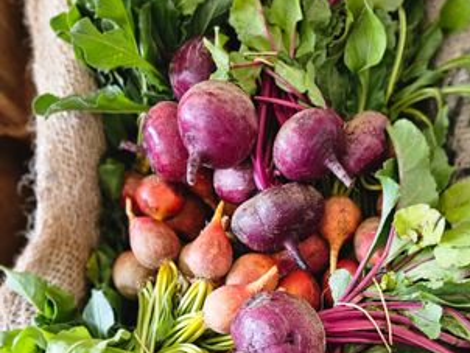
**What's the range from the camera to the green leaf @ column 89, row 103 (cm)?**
The green leaf @ column 89, row 103 sits about 80.3cm away.

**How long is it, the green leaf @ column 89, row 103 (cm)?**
I'd guess 8.5cm.

